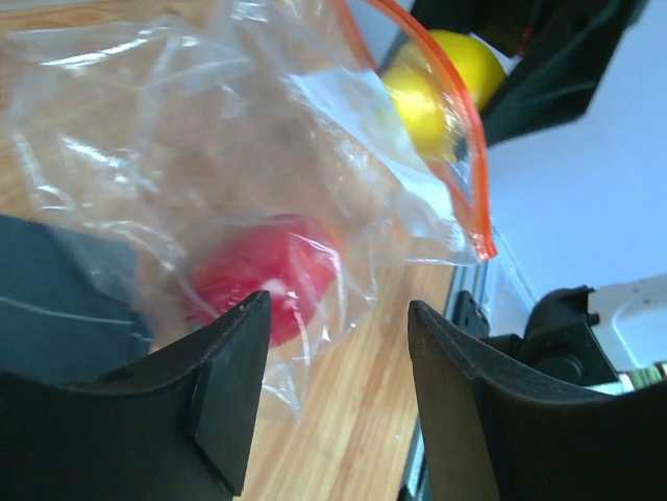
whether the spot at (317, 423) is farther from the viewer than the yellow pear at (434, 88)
Yes.

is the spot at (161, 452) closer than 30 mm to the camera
No.

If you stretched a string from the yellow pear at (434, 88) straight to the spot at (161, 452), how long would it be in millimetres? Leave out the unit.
202

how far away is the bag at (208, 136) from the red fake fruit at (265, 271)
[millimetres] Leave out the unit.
126

